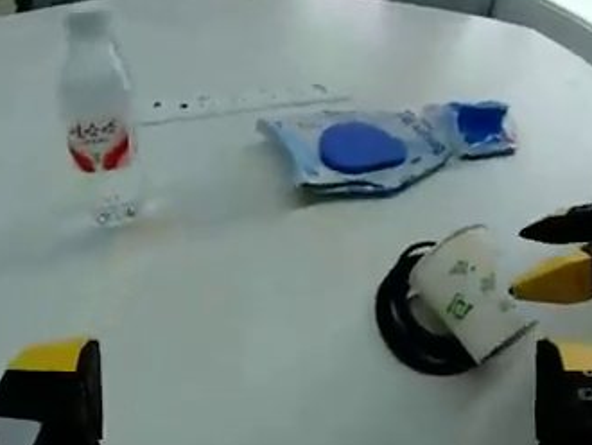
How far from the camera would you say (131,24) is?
2.075 feet

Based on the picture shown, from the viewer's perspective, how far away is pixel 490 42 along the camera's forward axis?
91.4 cm

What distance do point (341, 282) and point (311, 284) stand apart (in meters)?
0.025

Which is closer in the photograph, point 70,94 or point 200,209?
point 70,94

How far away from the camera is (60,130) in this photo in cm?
38.6

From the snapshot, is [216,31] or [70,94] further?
[216,31]

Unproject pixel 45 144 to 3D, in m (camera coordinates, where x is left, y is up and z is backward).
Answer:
(0.292, 0.077, -0.366)

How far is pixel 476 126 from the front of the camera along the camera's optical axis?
1.535 ft

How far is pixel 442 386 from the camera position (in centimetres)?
24.7

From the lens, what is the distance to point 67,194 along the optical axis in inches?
12.74

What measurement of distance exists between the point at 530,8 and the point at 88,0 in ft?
8.214

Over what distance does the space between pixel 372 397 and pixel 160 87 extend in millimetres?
450

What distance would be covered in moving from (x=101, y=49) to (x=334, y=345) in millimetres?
260

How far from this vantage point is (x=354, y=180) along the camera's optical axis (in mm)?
372

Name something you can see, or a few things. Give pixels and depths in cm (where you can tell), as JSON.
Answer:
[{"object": "paper cup", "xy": [470, 293], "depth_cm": 23.7}, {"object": "thin white strip", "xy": [237, 99], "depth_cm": 47.6}, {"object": "clear water bottle", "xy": [99, 121]}, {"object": "smaller blue pouch", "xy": [483, 128], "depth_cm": 47.4}, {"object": "white table", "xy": [226, 341], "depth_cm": 25.7}]

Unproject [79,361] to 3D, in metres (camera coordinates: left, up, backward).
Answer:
(0.060, -0.040, -0.088)

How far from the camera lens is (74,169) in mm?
348

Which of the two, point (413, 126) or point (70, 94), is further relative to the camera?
point (413, 126)
